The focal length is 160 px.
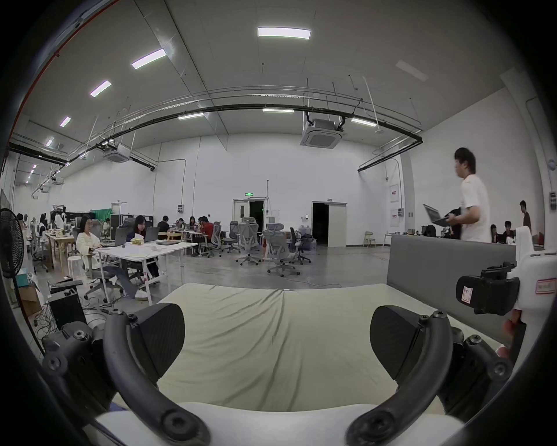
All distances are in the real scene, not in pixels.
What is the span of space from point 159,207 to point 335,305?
7.869 meters

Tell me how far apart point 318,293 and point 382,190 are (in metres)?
7.550

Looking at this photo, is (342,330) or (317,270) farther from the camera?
(317,270)

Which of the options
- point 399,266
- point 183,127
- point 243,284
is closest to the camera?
point 399,266

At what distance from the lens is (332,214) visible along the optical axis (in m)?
6.868

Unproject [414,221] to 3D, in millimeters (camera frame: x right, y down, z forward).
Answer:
(5747, -115, 5506)

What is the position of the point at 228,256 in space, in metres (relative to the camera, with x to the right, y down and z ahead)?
(-1.494, 0.969, 4.696)

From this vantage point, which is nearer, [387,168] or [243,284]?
[243,284]

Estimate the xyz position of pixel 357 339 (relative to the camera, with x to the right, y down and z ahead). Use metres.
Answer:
(0.411, 0.602, 0.664)

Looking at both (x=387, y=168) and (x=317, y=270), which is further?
(x=387, y=168)

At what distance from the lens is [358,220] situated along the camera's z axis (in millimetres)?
6905

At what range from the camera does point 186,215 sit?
20.989 ft

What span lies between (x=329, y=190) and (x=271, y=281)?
518.4 centimetres

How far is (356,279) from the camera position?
296.1 centimetres

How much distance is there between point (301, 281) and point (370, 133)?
20.831ft

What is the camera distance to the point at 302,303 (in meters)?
1.106

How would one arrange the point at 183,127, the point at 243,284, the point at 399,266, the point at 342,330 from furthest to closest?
the point at 183,127 > the point at 243,284 > the point at 399,266 > the point at 342,330

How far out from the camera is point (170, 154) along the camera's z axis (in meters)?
6.176

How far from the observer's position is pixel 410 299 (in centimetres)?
96.6

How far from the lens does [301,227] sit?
6675mm

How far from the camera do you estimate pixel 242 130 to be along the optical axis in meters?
6.274

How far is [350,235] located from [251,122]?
634.4 cm

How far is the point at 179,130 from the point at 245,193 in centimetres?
410.3
